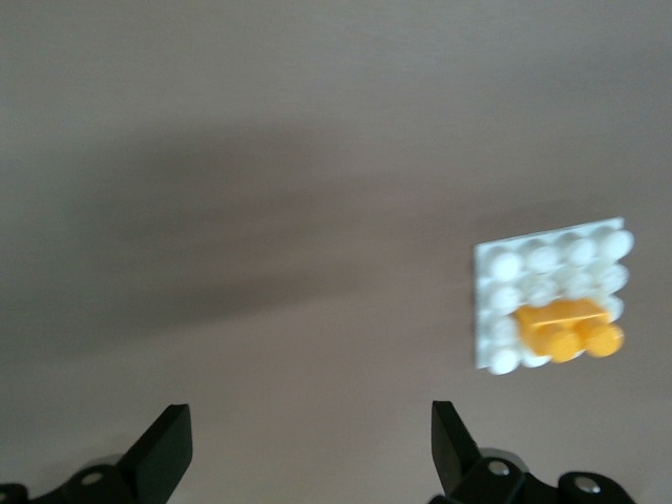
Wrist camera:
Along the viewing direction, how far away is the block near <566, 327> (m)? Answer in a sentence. The camera sees the block near <566, 327> at a depth of 0.323 m.
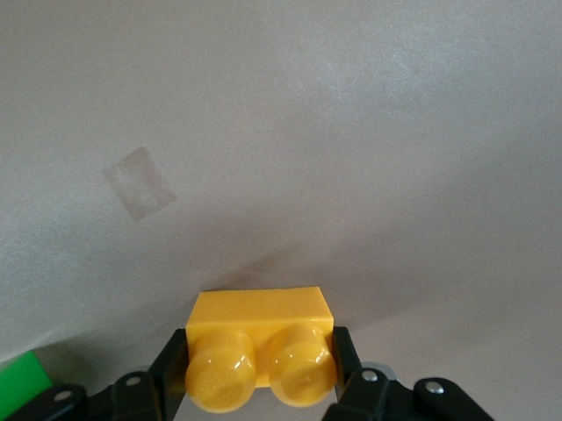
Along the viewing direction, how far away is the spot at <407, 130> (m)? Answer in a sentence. The camera sees the spot at <407, 130> at a depth of 0.172 m.
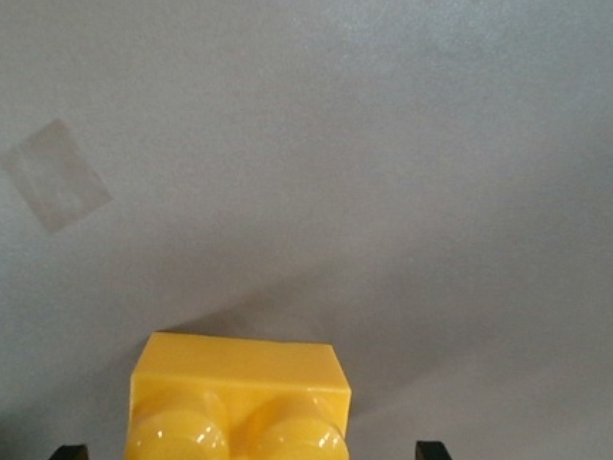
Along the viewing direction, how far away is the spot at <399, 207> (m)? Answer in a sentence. The camera sees the spot at <399, 207> at a depth of 0.187 m.
